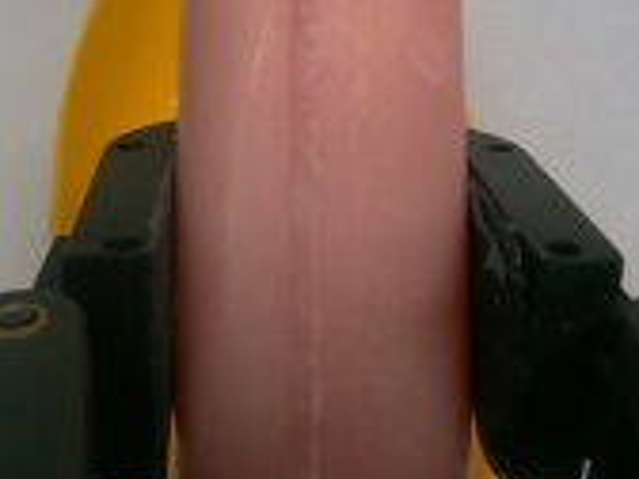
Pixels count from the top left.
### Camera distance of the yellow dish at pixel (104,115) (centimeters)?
14.0 centimeters

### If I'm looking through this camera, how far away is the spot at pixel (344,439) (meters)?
0.073 meters

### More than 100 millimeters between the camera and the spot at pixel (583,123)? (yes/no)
yes

